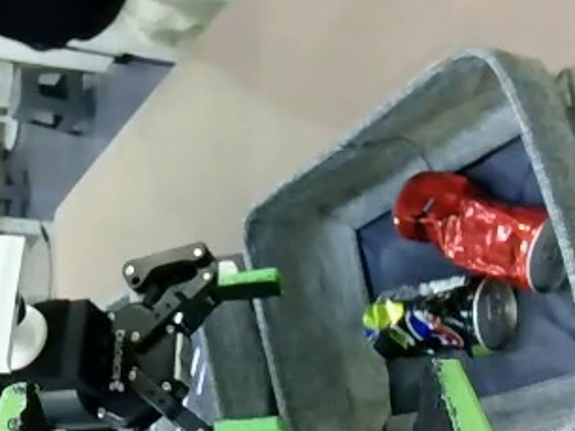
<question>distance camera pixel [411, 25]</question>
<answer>About 55.8 cm from the camera.</answer>
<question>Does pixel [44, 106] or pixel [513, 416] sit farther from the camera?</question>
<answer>Pixel [44, 106], I'd say.</answer>
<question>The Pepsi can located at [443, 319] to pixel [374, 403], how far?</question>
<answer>Close to 13.6 cm.</answer>
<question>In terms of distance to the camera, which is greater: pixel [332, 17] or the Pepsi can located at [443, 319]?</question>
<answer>Pixel [332, 17], by depth.</answer>
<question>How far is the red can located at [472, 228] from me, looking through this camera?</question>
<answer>I'd say 43.3 cm.</answer>
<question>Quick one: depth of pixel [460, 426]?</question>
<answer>Depth: 11.7 cm.</answer>
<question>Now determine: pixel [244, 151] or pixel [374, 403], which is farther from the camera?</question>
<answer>Pixel [244, 151] sits farther back.</answer>
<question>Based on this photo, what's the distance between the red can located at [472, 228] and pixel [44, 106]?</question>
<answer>About 391.8 cm.</answer>
